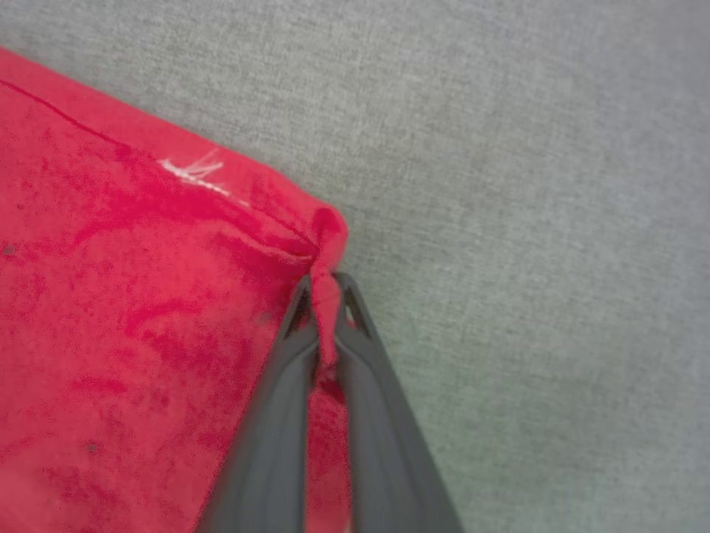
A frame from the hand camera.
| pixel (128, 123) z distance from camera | 9.6 centimetres. |
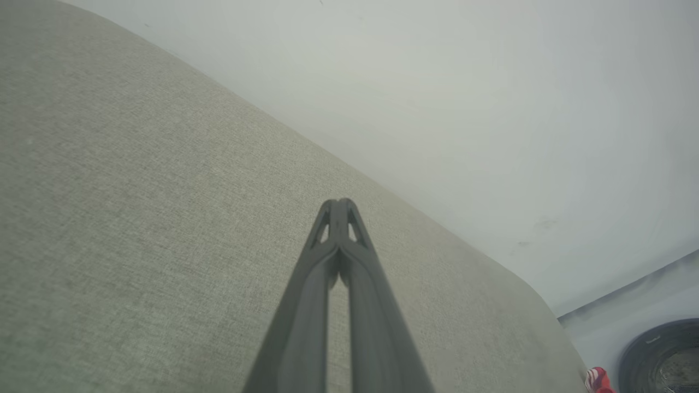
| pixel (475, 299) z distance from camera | 37.0 centimetres. |
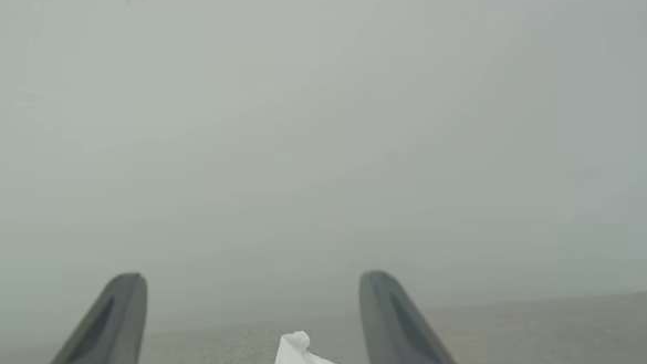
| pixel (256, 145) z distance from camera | 57.4 centimetres. |
